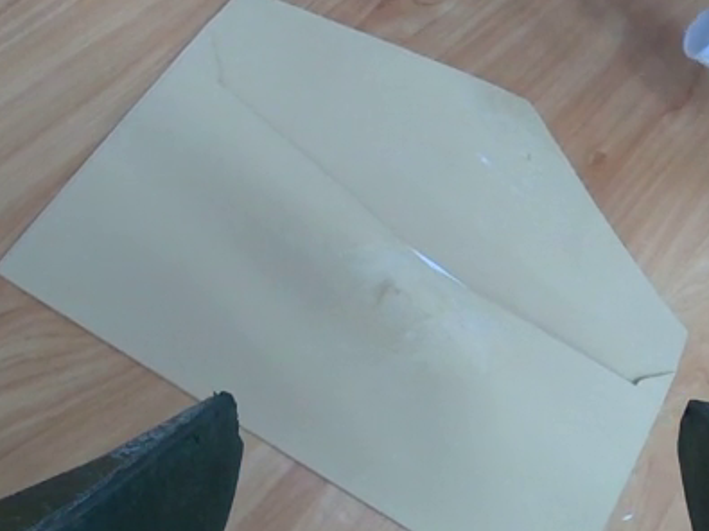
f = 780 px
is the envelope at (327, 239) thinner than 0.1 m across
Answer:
no
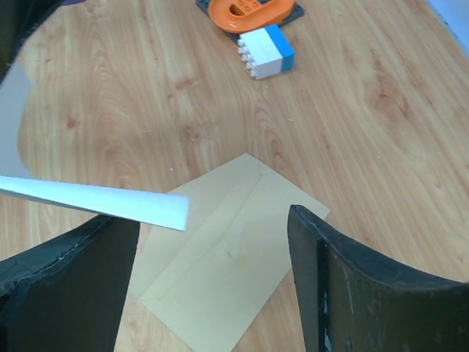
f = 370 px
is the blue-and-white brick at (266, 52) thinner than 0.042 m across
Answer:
no
